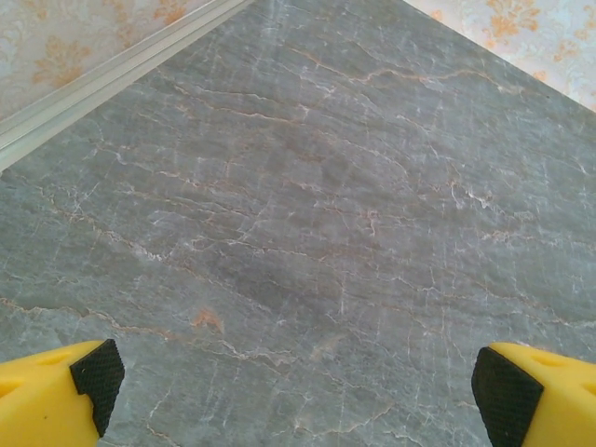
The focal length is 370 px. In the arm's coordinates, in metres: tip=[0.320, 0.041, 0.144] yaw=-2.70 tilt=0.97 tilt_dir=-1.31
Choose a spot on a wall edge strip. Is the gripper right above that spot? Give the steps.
Wall edge strip: pixel (102, 79)
Going straight down, the gripper lands at: (242, 394)
Error right in the image: about -0.130 m
Error up in the image: about 0.232 m
Image right, in the arm's axes = (cos(yaw), sin(yaw)) = (cos(-2.70), sin(-2.70)) = (-0.904, -0.427)
Image up, in the arm's axes = (-sin(yaw), cos(yaw)) = (0.427, -0.904)
Move = error right * image right + error up * image up = -0.130 * (-0.904, -0.427) + 0.232 * (0.427, -0.904) = (0.217, -0.154) m
New position = tip + move = (0.320, 0.041) + (0.217, -0.154) = (0.537, -0.113) m
Distance to move = sqrt(0.217^2 + (-0.154)^2) = 0.266 m
Lined up (within 0.02 m)? 0.266 >= 0.02, so no
